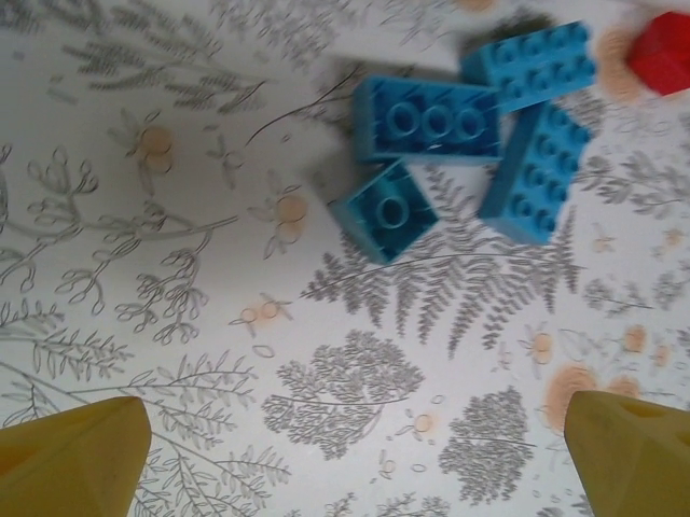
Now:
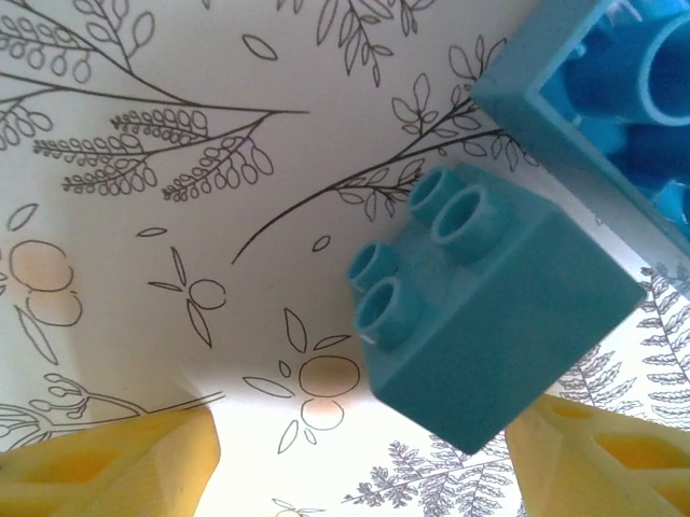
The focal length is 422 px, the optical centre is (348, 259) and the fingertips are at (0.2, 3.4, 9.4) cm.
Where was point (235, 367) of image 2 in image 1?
[244, 202]
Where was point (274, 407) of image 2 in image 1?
[262, 227]
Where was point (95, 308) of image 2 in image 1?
[180, 163]
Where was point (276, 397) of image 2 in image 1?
[264, 221]
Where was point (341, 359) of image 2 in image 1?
[297, 199]
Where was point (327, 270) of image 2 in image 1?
[289, 151]
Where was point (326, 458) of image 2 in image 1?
[290, 263]
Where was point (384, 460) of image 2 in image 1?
[321, 266]
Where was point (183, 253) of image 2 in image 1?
[224, 139]
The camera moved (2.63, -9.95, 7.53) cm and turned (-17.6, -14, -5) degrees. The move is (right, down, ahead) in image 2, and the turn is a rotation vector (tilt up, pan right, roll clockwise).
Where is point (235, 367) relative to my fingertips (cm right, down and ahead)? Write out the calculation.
In image 1: (244, 202)
Lens distortion: small
Corrected for the turn = (244, 202) rotated by (17.6, 14, 5) degrees = (357, 58)
Parallax in y = 58 − 367 = -309 px
Pixels from centre = 58 − 259 = -201 px
Depth = (focal length × move down − pixels from centre × move ahead) ÷ parallax = (422 × (-9.95) − (-201) × 7.53) ÷ (-309) = (-4198.9 − (-1513.53)) ÷ (-309) = -2685.37 ÷ (-309) = 8.7 cm
Right of the camera = (x − centre x) × depth ÷ focal length = (235 − 348) × 8.7 ÷ 422 = -2.3 cm
Down from the camera = (y − centre y) × depth ÷ focal length = (367 − 259) × 8.7 ÷ 422 = 2.2 cm
Offset = (right, down, depth) − fingertips = (-2.3, 2.2, 8.7) − (0.2, 3.4, 9.4) = (-2.5, -1.2, -0.7) cm
Between the fingers? maybe
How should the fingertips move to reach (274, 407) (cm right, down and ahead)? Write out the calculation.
In image 1: (262, 227)
Lens distortion: small
Corrected for the turn = (262, 227) rotated by (17.6, 14, 5) degrees = (374, 87)
Parallax in y = 87 − 407 = -320 px
Pixels from centre = 87 − 259 = -172 px
Depth = (focal length × move down − pixels from centre × move ahead) ÷ parallax = (422 × (-9.95) − (-172) × 7.53) ÷ (-320) = (-4198.9 − (-1295.16)) ÷ (-320) = -2903.74 ÷ (-320) = 9.1 cm
Right of the camera = (x − centre x) × depth ÷ focal length = (274 − 348) × 9.1 ÷ 422 = -1.6 cm
Down from the camera = (y − centre y) × depth ÷ focal length = (407 − 259) × 9.1 ÷ 422 = 3.2 cm
Offset = (right, down, depth) − fingertips = (-1.6, 3.2, 9.1) − (0.2, 3.4, 9.4) = (-1.8, -0.2, -0.3) cm
Between the fingers? yes
